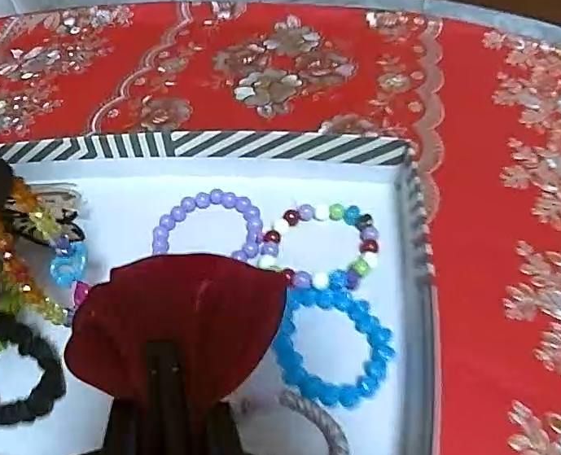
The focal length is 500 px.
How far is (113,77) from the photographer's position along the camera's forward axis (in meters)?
0.440

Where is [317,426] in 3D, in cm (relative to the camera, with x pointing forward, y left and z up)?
(20.8, -1.9, -8.6)

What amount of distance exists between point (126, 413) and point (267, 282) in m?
0.054

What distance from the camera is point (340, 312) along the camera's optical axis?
0.817ft

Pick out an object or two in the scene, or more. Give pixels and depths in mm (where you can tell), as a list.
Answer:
- dark red velvet pouch (178,325): 124 mm
- grey corded bracelet (331,436)
- black scrunchie (7,374): 229 mm

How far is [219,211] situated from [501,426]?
19.9 centimetres

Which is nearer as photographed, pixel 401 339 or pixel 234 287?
pixel 234 287

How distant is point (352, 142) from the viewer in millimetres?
292

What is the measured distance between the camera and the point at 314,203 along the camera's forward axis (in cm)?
30.1

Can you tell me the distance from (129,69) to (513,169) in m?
0.347

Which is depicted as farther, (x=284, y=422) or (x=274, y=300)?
(x=284, y=422)

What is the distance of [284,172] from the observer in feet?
1.020

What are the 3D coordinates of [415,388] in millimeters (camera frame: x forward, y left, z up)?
(207, -62, -68)

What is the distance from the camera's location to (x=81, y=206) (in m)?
0.311

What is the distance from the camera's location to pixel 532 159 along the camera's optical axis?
331 millimetres

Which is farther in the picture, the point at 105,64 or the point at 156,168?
the point at 105,64

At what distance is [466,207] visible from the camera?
0.300m

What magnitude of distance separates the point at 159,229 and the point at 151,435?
0.194 metres
